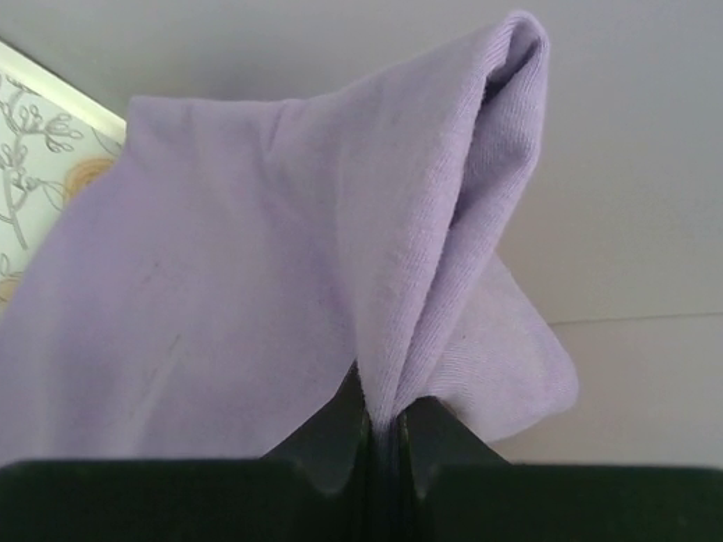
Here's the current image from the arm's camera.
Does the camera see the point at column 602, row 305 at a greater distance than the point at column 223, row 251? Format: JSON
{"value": true}
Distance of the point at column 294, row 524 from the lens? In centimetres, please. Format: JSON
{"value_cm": 3.6}
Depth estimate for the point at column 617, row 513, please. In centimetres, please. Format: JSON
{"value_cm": 3.0}
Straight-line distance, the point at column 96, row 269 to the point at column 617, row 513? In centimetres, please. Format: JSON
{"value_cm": 25.8}
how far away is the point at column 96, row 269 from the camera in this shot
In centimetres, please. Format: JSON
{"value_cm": 25.1}
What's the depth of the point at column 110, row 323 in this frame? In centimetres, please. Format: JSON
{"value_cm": 24.0}
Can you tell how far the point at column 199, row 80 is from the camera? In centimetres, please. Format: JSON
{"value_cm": 27.0}
